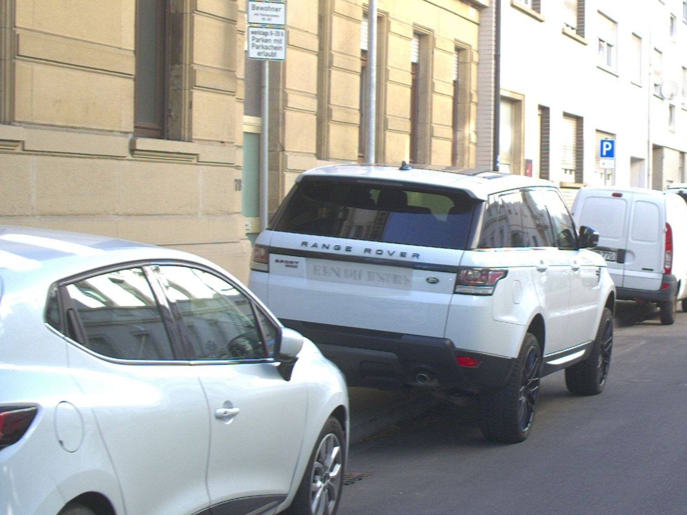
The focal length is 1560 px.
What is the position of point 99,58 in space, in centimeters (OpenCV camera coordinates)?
(-191, -155, 1224)

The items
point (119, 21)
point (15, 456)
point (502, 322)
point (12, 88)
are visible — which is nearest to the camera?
point (15, 456)

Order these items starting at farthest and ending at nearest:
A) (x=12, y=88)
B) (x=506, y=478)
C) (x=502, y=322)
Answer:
(x=12, y=88)
(x=502, y=322)
(x=506, y=478)

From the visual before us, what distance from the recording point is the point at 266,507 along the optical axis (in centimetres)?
668

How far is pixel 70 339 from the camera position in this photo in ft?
17.1

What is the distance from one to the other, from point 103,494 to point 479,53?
21439 millimetres

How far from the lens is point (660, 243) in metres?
20.6

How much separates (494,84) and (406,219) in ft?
54.1

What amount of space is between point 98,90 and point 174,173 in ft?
4.87

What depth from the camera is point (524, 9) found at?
27365 mm

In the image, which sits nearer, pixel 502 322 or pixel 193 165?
pixel 502 322

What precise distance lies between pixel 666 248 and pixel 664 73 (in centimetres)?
2464

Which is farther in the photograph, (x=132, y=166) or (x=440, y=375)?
(x=132, y=166)

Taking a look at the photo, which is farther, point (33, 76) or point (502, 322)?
point (33, 76)

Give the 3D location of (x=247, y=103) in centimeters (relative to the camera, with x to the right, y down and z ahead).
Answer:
(-93, -149, 1522)

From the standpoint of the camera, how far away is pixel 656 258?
20.6 m

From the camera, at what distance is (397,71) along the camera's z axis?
21.7m

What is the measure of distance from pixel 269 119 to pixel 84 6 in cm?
499

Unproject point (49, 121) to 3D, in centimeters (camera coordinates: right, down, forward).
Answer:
(-218, -100, 1160)

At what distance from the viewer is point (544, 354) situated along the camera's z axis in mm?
10805

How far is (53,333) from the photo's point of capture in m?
5.14

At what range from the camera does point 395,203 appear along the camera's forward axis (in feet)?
33.7

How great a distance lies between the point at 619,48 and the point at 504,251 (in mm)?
29522
